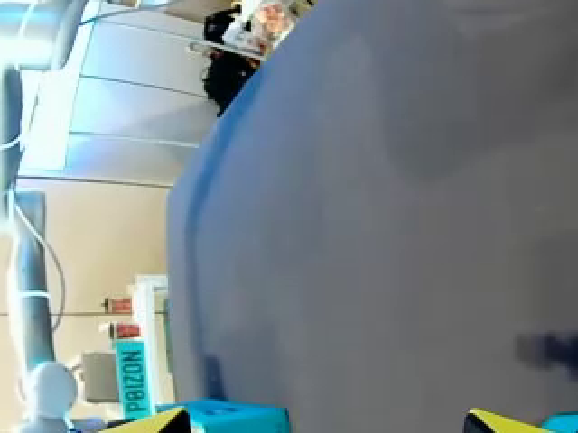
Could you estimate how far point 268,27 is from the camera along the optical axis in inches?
90.74

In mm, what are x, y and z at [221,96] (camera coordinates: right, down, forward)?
(-511, -900, 2728)

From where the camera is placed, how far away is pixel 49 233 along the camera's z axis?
6.479ft

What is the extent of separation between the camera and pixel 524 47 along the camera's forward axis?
0.913 ft

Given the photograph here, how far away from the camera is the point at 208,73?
266.3 cm

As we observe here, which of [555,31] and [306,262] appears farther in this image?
[306,262]

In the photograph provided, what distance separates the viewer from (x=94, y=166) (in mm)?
2200

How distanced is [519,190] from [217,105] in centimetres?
283.7

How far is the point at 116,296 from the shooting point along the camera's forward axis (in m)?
2.15

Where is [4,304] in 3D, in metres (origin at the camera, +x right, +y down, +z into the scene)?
(-1.709, 0.432, 1.765)

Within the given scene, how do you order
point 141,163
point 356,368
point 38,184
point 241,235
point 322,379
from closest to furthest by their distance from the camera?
point 356,368 → point 322,379 → point 241,235 → point 38,184 → point 141,163

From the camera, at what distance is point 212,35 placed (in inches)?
104.38

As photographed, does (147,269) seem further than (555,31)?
Yes

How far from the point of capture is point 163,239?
236.4cm

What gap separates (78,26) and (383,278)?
0.63 m

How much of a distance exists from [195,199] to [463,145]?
774 millimetres

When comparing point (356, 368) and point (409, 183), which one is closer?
point (409, 183)

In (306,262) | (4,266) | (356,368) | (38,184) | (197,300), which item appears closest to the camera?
(356,368)

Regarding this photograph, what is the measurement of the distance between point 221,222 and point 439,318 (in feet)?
1.88

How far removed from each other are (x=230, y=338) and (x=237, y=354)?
0.04m

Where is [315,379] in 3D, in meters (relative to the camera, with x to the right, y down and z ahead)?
(0.033, 0.222, 0.486)

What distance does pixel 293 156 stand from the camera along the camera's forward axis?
1.941 ft

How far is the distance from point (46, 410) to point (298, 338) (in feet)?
1.61
